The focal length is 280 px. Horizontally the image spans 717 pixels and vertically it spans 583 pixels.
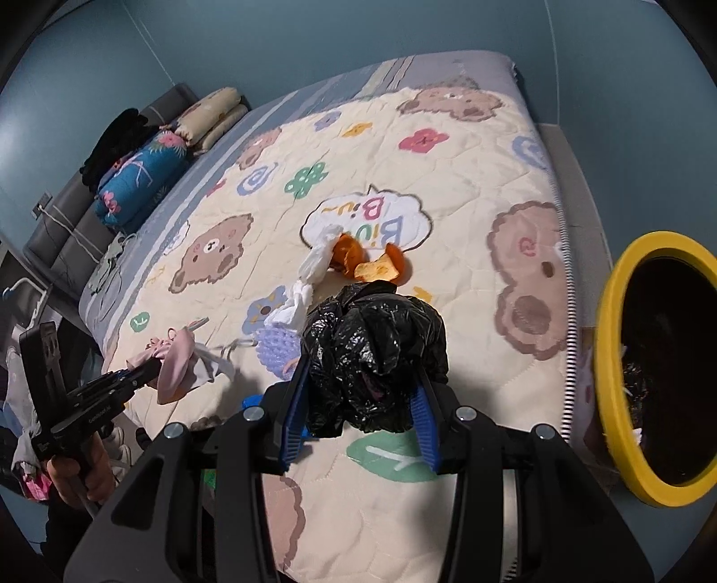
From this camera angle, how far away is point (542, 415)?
163mm

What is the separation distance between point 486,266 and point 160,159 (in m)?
1.652

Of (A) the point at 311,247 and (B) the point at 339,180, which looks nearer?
(A) the point at 311,247

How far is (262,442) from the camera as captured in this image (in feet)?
0.227

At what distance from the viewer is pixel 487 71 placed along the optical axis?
0.672 m

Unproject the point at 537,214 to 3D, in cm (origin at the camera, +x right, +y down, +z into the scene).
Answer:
(20.3, -9.0, 26.3)

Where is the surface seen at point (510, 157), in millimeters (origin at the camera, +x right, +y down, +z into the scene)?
(217, -195, 324)

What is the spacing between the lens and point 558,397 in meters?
0.166

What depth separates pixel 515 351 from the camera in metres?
0.199

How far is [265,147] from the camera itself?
0.694m

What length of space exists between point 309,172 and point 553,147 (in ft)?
4.384

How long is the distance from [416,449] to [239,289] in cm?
33.7

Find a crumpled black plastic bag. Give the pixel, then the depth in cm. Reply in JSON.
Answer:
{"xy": [374, 359], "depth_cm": 10.0}

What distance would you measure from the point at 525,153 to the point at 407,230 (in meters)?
0.236

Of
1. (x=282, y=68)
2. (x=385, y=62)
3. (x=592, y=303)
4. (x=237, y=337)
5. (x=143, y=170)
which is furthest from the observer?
(x=282, y=68)

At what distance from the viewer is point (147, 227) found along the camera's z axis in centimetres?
103.8

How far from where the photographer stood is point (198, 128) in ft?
4.240

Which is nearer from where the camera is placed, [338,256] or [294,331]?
[294,331]

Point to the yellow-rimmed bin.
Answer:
[605,359]
